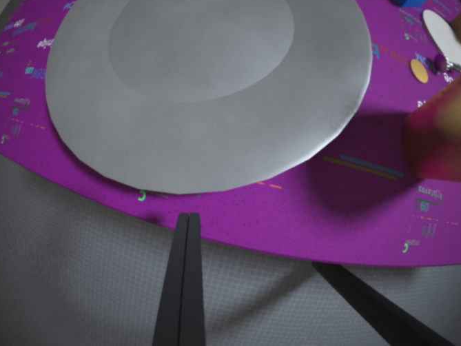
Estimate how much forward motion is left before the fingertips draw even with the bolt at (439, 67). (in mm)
About 63 mm.
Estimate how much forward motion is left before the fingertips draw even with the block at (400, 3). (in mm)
About 114 mm.
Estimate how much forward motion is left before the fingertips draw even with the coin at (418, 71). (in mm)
About 64 mm.
